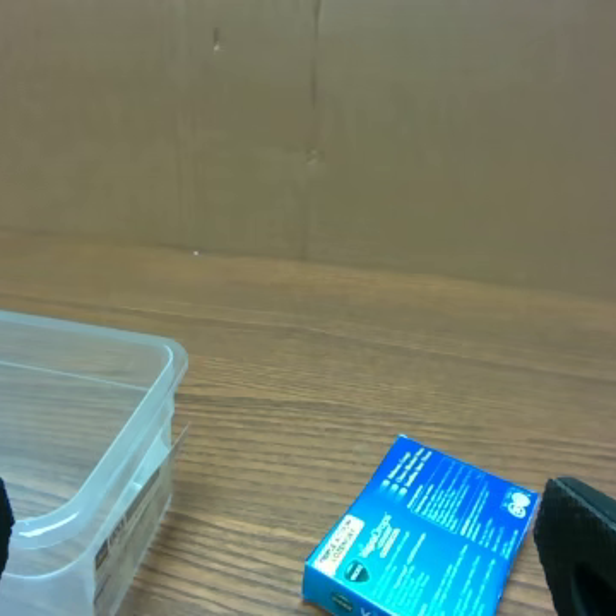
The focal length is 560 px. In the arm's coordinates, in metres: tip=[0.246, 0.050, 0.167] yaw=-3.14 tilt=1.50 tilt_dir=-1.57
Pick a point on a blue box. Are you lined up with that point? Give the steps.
Blue box: pixel (425, 527)
Going straight down, the gripper lands: below the image
Gap right in the image ≈ 0.083 m
Gap up in the image ≈ 0.124 m
Image right, in the arm's axes = (cos(yaw), sin(yaw)) = (cos(-3.14), sin(-3.14)) = (-1.000, -0.002)
Image up, in the arm's axes = (-sin(yaw), cos(yaw)) = (0.002, -1.000)
Move = gap right * image right + gap up * image up = 0.083 * (-1.000, -0.002) + 0.124 * (0.002, -1.000) = (-0.083, -0.124) m
Target = tip + move = (0.246, 0.050) + (-0.083, -0.124) = (0.163, -0.074) m
Distance to move = sqrt((-0.083)^2 + (-0.124)^2) = 0.149 m
Lined up (within 0.02 m)? 0.149 >= 0.02, so no
